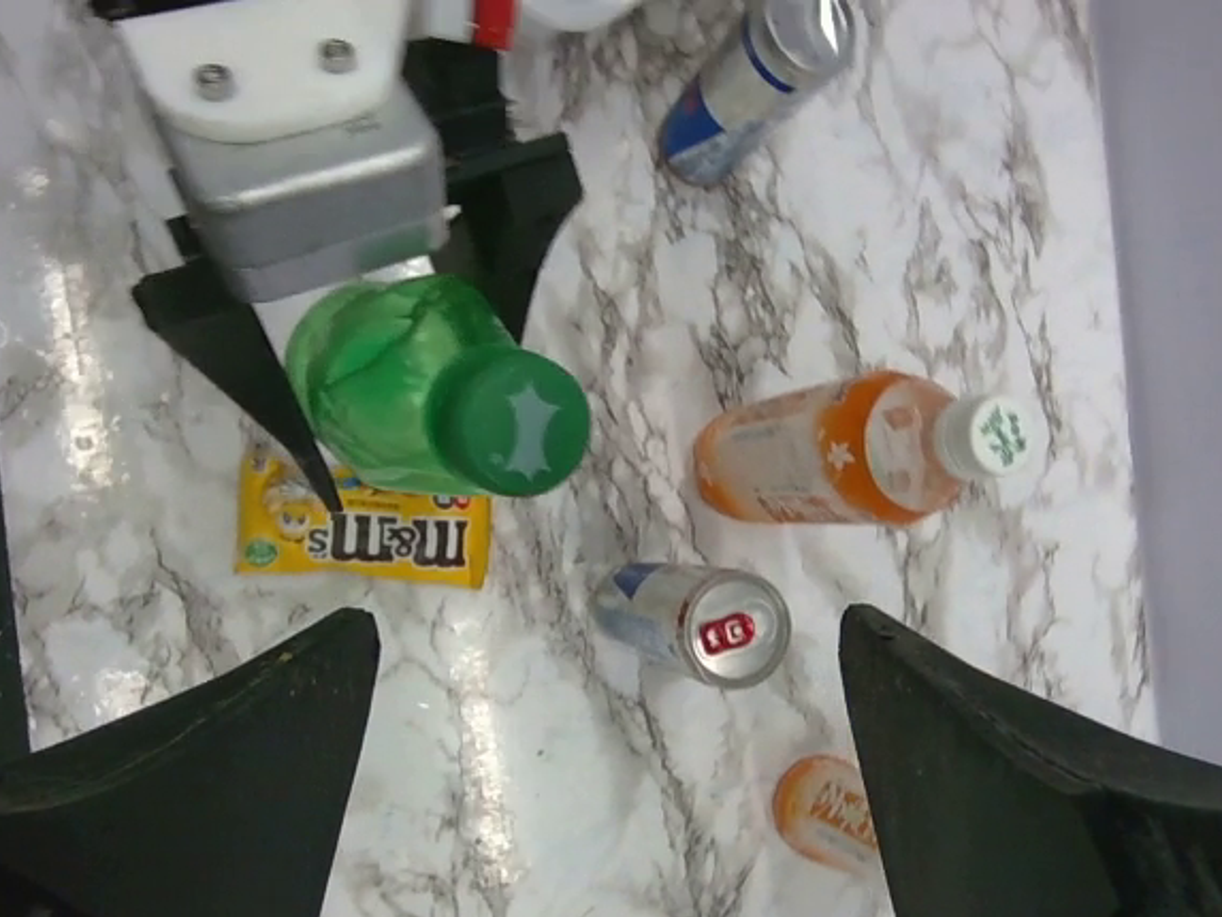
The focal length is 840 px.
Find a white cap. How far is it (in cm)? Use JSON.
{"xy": [986, 431], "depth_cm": 29.6}
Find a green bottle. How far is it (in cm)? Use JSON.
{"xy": [408, 374], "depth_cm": 19.5}
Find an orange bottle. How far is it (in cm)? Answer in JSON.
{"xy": [881, 446], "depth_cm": 33.2}
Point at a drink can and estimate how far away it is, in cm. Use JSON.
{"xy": [715, 623], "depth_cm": 36.1}
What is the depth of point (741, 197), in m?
0.52
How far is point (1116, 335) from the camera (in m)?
0.61
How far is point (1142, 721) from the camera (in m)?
0.62
